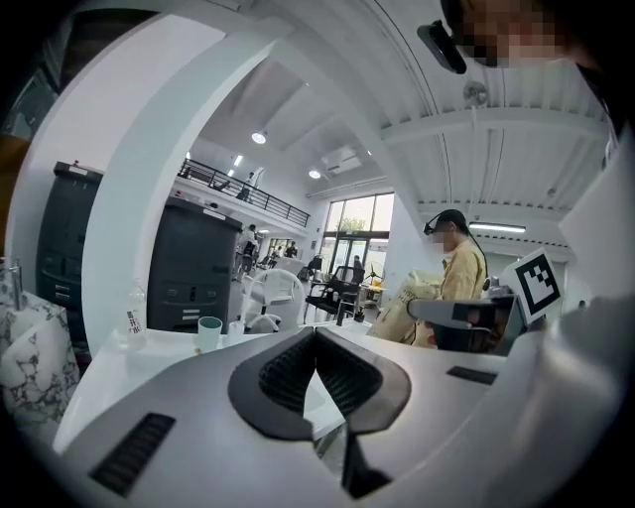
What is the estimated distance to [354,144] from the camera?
4452 millimetres

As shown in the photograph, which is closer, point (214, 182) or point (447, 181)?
point (447, 181)

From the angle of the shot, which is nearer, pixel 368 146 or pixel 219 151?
pixel 368 146

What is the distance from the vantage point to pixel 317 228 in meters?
7.425

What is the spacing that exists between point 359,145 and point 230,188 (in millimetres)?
5342

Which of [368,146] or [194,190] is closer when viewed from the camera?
[368,146]

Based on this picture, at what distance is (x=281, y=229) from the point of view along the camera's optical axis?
7.337 meters

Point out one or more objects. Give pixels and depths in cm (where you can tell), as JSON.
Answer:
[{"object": "cup", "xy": [209, 332], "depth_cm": 38.7}, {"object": "clear bottle", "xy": [134, 317]}]

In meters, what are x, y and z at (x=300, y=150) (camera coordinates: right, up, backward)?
(-0.647, 4.350, -5.490)

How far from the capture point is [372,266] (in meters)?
5.322

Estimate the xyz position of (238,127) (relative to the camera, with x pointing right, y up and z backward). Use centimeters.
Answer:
(-295.3, 487.5, -432.5)

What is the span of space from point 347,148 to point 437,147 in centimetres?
405.4

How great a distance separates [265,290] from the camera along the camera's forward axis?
1460mm

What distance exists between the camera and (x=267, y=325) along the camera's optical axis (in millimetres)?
1702

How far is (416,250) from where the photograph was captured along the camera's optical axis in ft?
13.934

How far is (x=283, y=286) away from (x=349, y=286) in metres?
0.904

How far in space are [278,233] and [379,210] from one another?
483.3 cm

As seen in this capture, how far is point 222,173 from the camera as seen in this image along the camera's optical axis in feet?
16.524
